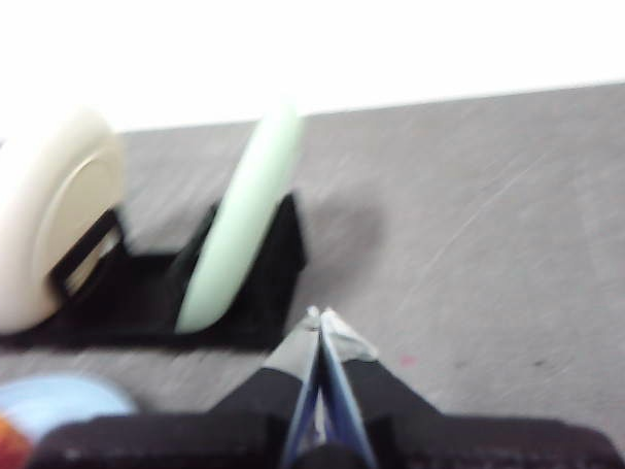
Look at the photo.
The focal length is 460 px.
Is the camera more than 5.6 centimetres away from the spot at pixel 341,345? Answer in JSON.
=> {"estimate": true}
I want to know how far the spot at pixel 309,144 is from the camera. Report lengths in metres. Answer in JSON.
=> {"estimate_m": 0.671}
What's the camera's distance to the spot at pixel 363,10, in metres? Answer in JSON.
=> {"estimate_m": 0.679}
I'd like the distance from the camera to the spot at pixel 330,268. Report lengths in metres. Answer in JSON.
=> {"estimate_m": 0.435}
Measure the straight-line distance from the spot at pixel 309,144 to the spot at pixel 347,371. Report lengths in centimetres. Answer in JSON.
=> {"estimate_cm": 59.8}
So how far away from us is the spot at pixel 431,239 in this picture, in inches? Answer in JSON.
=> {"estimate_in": 17.6}
